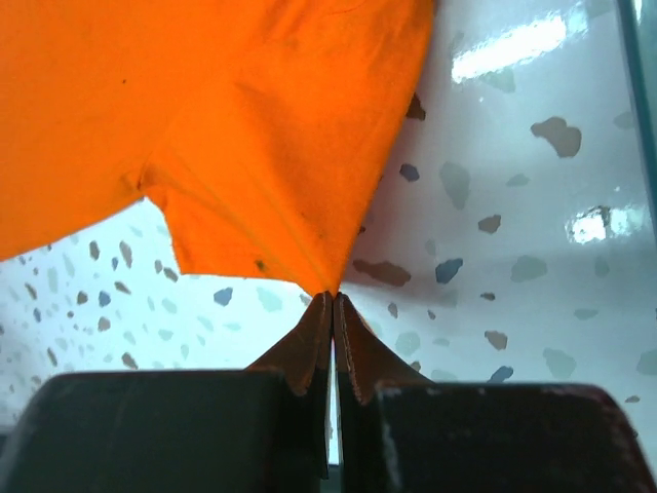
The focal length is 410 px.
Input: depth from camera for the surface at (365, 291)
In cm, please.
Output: 21.5 cm
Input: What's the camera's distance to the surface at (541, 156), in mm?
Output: 160 mm
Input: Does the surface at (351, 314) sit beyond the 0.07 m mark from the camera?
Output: Yep
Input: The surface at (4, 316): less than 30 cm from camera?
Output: Nope
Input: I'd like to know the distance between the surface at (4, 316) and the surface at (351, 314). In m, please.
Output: 0.479 m
